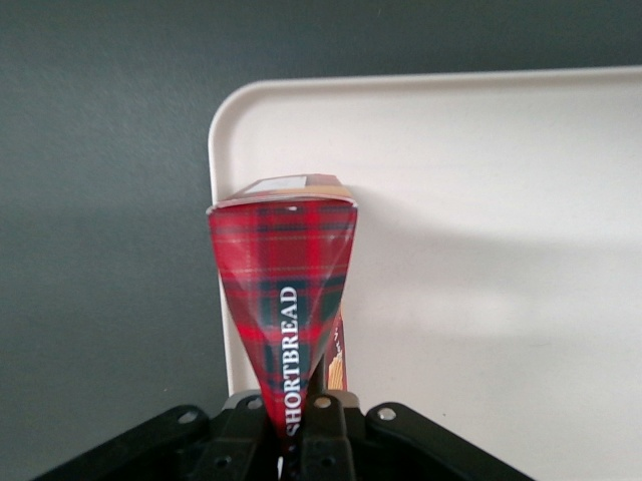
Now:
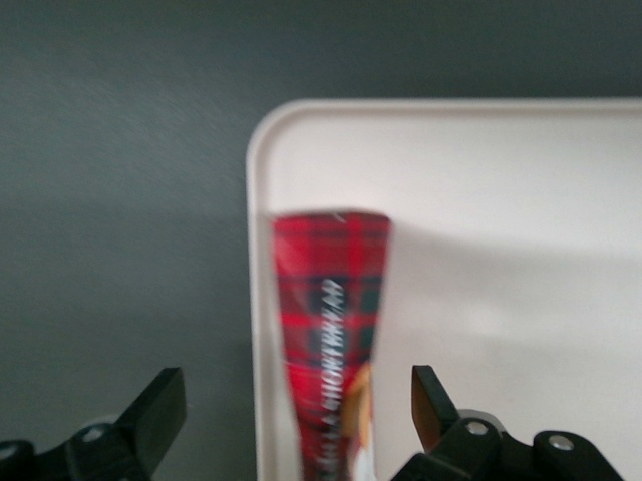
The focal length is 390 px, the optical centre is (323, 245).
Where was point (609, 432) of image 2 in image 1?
[582, 402]
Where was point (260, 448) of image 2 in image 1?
hidden
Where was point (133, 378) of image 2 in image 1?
[108, 365]
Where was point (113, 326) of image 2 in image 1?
[86, 314]
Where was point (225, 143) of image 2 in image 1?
[186, 127]
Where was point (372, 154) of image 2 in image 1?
[333, 132]
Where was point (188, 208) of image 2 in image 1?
[153, 194]
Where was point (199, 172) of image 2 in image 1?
[162, 158]
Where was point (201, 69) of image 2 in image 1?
[159, 54]
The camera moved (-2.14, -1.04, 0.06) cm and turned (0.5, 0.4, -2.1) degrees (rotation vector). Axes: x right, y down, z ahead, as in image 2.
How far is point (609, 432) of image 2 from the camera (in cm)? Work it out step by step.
In image 1: (582, 402)
Lens distortion: small
With the camera's turn undone = (582, 402) rotated by (-0.5, -0.4, 2.1) degrees = (573, 415)
Shift in x = 573 − 609 = -36 px
Pixels from centre = 573 − 323 = 250 px
Depth = (focal length × move right − pixels from centre × move ahead) / shift = (390 × (-2.14) − 250 × 0.06) / (-36) = (-834.6 − 15) / (-36) = -849.6 / (-36) = 23.6 cm
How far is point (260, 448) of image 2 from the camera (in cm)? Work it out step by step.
In image 1: hidden, so can't triangulate
Depth ≈ 23.8 cm
